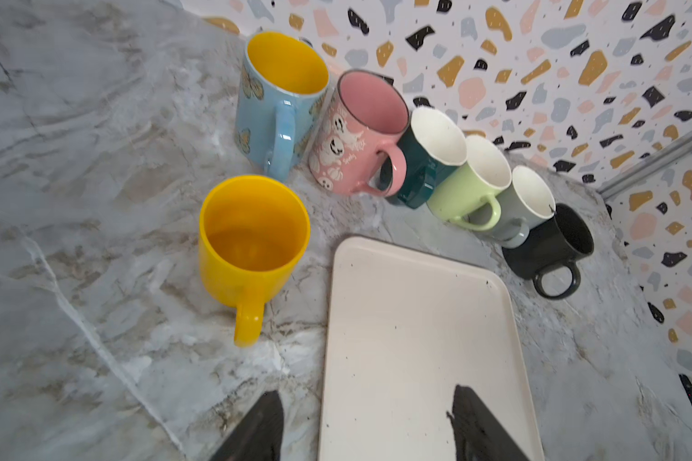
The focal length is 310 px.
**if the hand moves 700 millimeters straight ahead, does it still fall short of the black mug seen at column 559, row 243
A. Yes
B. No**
B.

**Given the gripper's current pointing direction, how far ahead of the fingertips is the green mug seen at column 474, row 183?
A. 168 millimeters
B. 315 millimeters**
B.

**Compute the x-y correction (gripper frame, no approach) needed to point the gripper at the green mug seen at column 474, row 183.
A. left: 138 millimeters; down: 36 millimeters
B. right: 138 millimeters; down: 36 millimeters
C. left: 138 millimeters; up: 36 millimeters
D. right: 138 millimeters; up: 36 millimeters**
B.

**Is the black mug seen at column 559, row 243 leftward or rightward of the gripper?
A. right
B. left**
A.

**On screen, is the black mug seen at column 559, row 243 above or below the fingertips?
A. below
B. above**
B.

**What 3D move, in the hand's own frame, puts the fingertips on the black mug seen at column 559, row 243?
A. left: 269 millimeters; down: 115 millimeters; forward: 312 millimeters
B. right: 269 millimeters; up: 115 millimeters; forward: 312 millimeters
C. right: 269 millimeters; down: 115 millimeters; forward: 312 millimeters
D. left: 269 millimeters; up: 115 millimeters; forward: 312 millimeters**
C.

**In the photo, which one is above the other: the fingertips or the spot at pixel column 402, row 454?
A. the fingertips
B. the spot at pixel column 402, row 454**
A.

